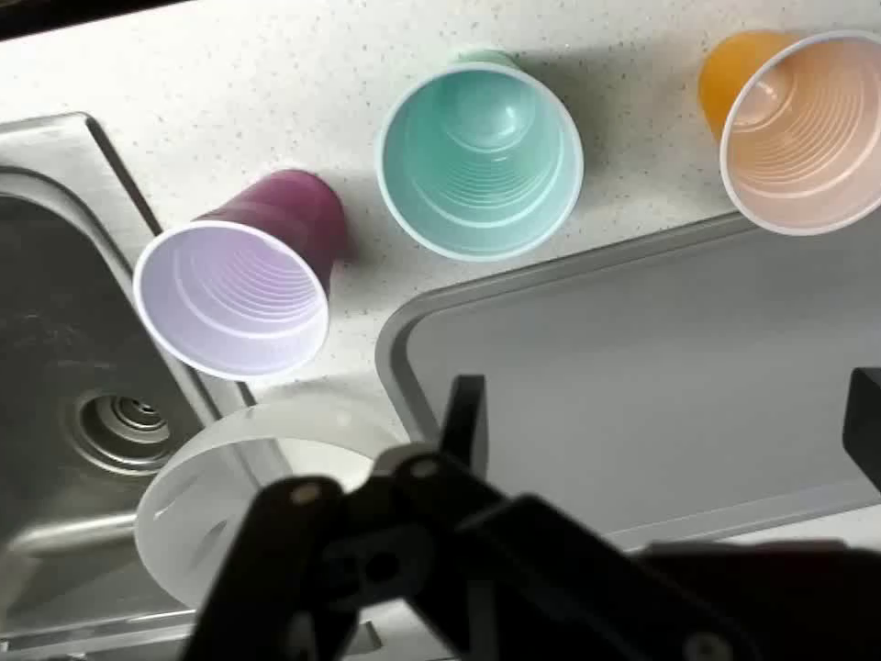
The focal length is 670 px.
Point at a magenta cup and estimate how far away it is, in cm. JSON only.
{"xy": [235, 269], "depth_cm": 39.5}
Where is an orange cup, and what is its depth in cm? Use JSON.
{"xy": [814, 102], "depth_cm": 38.1}
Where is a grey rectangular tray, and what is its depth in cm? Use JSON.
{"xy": [667, 347], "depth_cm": 49.8}
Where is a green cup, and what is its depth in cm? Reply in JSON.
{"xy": [480, 152], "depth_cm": 41.0}
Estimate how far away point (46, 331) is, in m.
0.618
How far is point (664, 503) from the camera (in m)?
0.589
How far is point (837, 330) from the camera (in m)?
0.496
